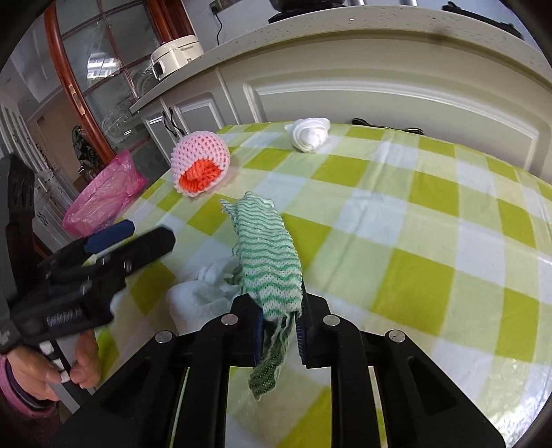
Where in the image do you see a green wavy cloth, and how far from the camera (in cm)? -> [269, 262], 10.8 cm
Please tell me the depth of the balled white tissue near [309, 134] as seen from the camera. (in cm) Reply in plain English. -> It's roughly 25.4 cm from the lens.
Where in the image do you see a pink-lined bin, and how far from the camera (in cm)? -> [104, 196], 30.6 cm
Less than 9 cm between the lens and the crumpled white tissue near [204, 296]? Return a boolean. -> false
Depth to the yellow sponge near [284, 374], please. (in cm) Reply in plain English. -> No yellow sponge in view, so I can't say.
